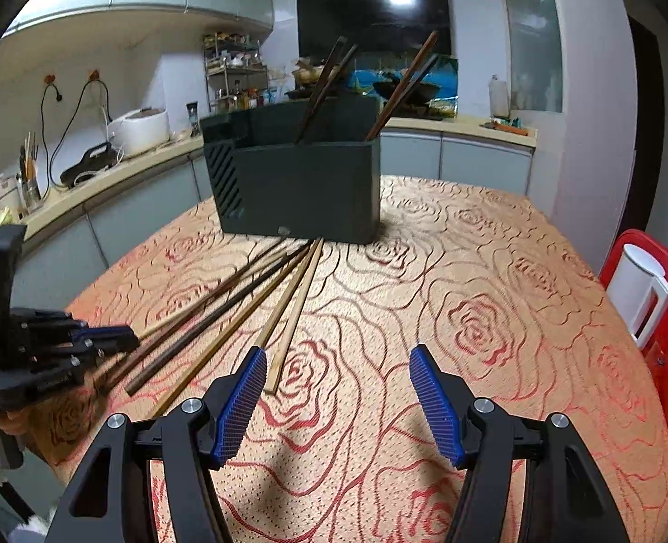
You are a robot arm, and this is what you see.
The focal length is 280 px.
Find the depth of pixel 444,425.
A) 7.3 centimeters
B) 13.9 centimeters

A) 7.3 centimeters

